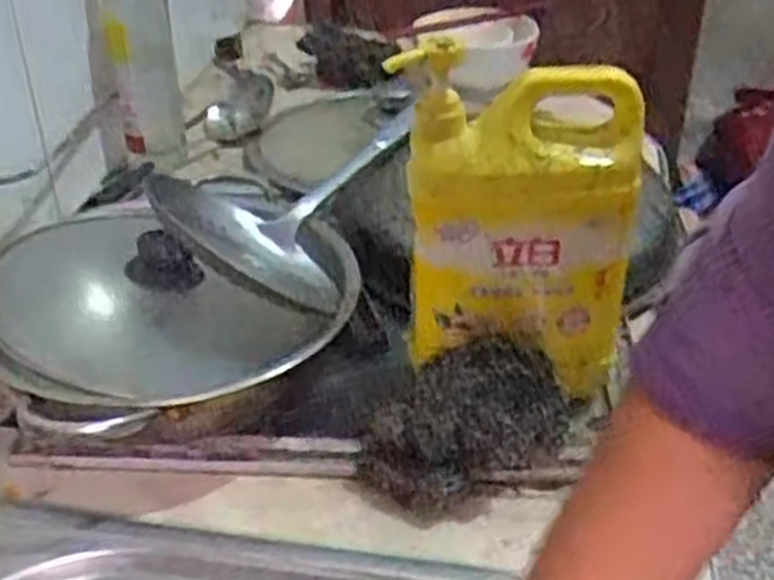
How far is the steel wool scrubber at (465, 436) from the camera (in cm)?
65.6
